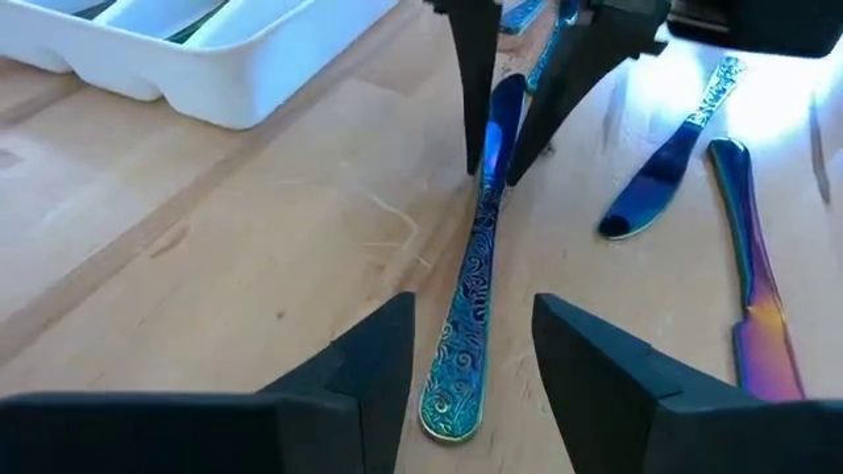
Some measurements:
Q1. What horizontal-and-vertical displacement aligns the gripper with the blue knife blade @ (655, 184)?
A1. 103 mm right, 10 mm up.

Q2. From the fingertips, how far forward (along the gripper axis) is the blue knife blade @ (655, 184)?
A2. Roughly 110 mm.

